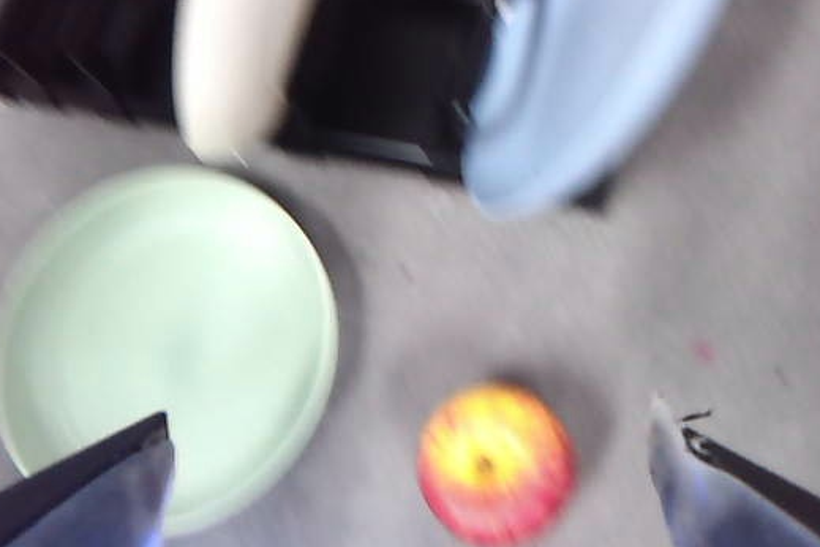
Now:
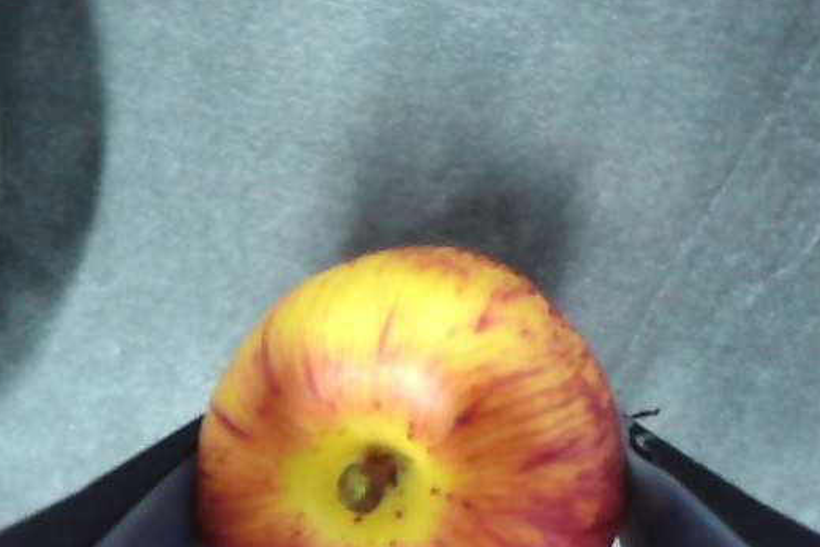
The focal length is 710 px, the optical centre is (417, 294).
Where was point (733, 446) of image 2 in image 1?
[642, 489]
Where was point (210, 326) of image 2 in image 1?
[407, 428]
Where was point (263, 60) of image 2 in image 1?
[434, 317]
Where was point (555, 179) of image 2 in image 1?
[557, 367]
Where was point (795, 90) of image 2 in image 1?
[658, 332]
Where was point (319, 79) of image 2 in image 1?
[457, 325]
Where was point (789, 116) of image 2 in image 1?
[656, 342]
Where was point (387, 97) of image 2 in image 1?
[485, 332]
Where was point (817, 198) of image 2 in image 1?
[671, 377]
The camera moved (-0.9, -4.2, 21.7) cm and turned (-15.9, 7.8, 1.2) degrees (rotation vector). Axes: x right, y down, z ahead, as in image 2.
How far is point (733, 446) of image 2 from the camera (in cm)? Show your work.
Match in image 1: (642, 489)
Lens distortion: small
Corrected for the turn = (642, 489) rotated by (15.9, -7.8, -1.2) degrees = (535, 281)
Parallax in x = 535 − 733 = -198 px
Pixels from centre = 535 − 417 = 118 px
Depth = (focal length × move right − pixels from centre × move ahead) ÷ parallax = (710 × (-0.9) − 118 × 21.7) ÷ (-198) = (-639 − 2560.6) ÷ (-198) = -3199.6 ÷ (-198) = 16.2 cm
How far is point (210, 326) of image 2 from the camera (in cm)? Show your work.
Match in image 1: (407, 428)
Lens distortion: small
Corrected for the turn = (407, 428) rotated by (15.9, -7.8, -1.2) degrees = (310, 231)
Parallax in x = 310 − 210 = 100 px
Pixels from centre = 310 − 417 = -107 px
Depth = (focal length × move right − pixels from centre × move ahead) ÷ parallax = (710 × (-0.9) − (-107) × 21.7) ÷ 100 = (-639 − (-2321.9)) ÷ 100 = 1682.9 ÷ 100 = 16.8 cm
